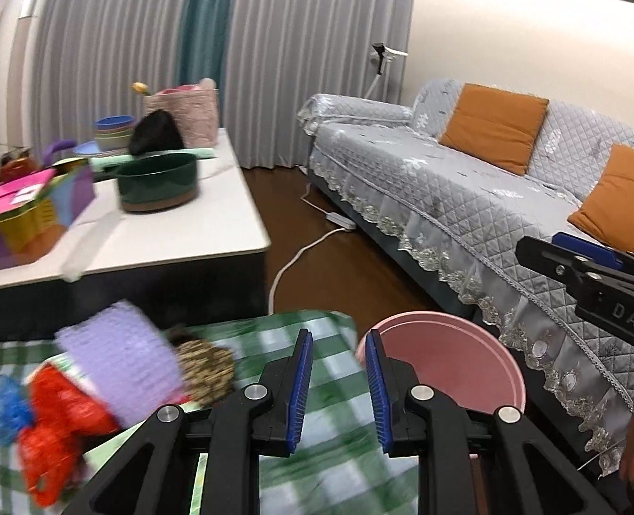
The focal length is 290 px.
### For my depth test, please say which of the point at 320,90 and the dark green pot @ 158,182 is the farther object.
The point at 320,90.

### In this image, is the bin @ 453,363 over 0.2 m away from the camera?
Yes.

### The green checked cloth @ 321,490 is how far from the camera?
0.180 m.

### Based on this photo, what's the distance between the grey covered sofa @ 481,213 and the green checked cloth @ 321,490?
0.646 m.

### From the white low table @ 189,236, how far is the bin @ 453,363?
0.452 m.

